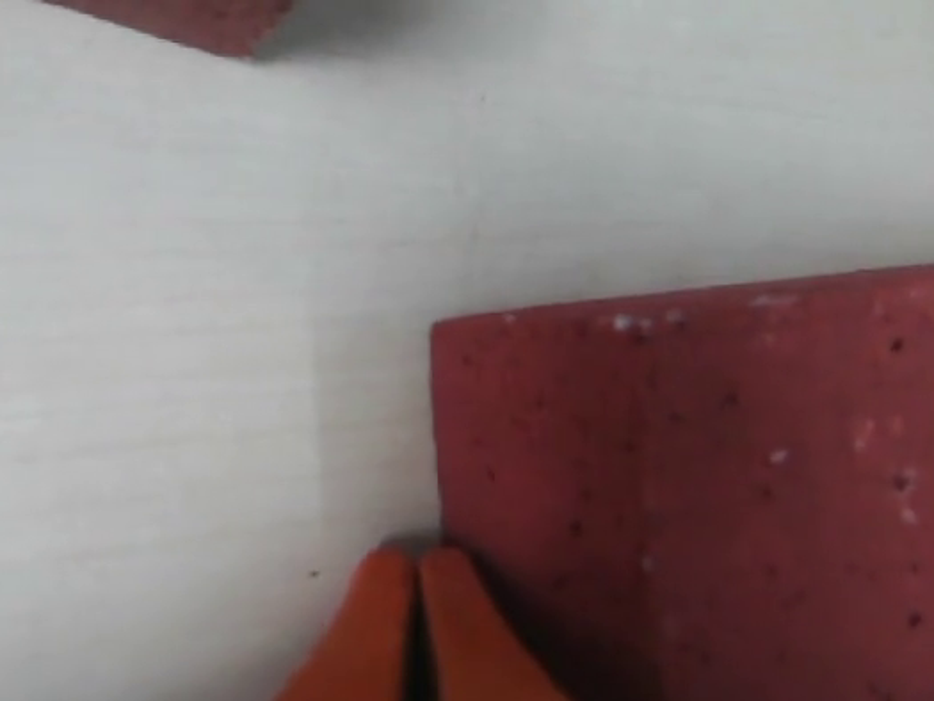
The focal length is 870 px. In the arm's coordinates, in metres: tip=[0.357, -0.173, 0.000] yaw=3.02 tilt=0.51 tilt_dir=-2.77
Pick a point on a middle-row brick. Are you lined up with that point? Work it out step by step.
Middle-row brick: pixel (692, 536)
Spot straight below the gripper: (418, 620)
Offset right in the image ≈ 0.007 m
Offset up in the image ≈ 0.022 m
Image right, in the arm's axes = (cos(yaw), sin(yaw)) = (cos(3.02), sin(3.02)) = (-0.993, 0.121)
Image up, in the arm's axes = (-sin(yaw), cos(yaw)) = (-0.121, -0.993)
Move = offset right * image right + offset up * image up = 0.007 * (-0.993, 0.121) + 0.022 * (-0.121, -0.993) = (-0.010, -0.021) m
Target = tip + move = (0.357, -0.173) + (-0.010, -0.021) = (0.347, -0.194) m
Length of the move = sqrt((-0.010)^2 + (-0.021)^2) = 0.023 m
Lined up (within 0.02 m)? 0.023 >= 0.02, so no
